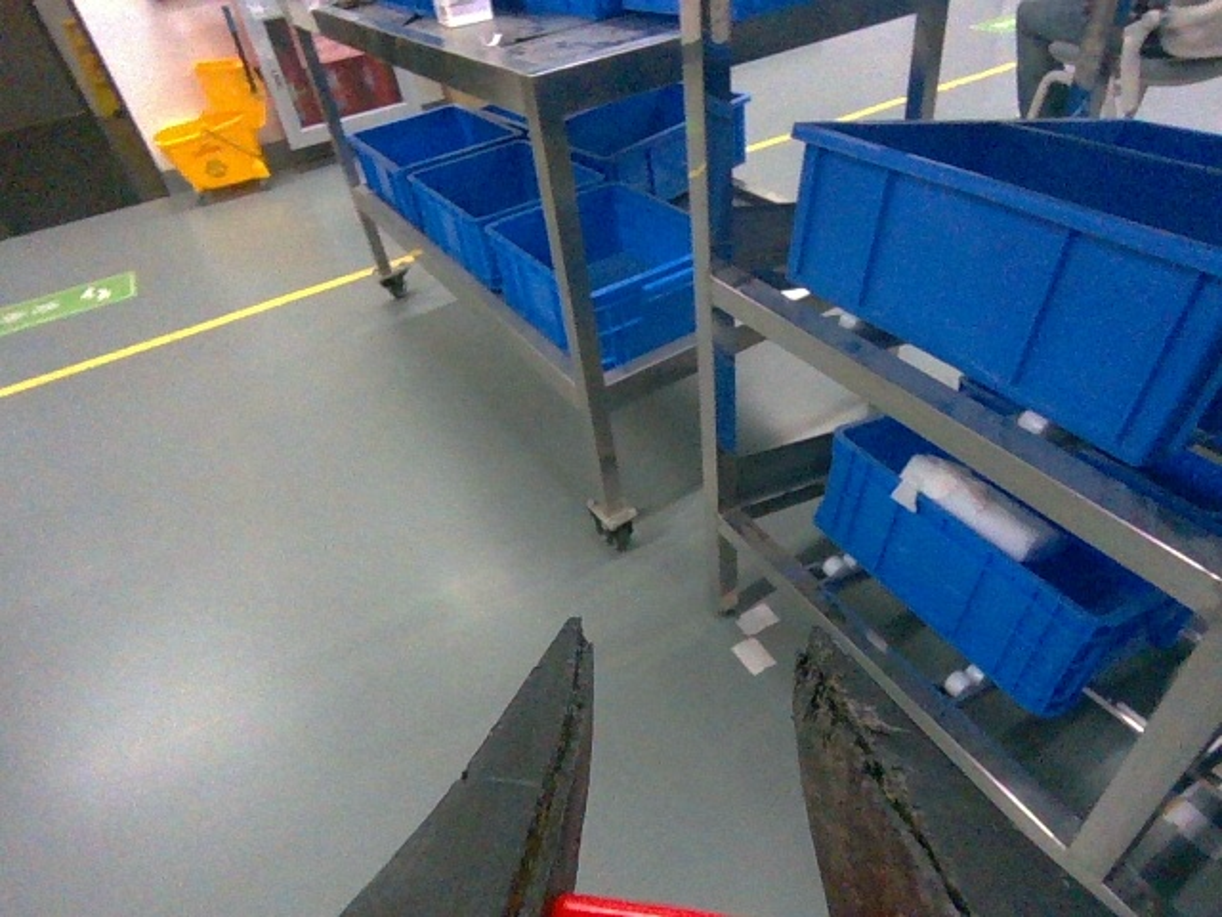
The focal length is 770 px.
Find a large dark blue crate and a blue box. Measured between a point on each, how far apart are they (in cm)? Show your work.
Large dark blue crate: at (1051, 262), depth ≈ 61.1 cm
Blue box: at (1041, 621), depth ≈ 86.2 cm
Gap across the image ≈ 36.2 cm
Depth gap = 86.2 − 61.1 = 25.1 cm
Distance = √(gap across the image² + depth gap²) = √(36.2² + 25.1²) = 44.1 cm
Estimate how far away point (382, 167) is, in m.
1.964
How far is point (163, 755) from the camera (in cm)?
130.0
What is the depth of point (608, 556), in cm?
152.8
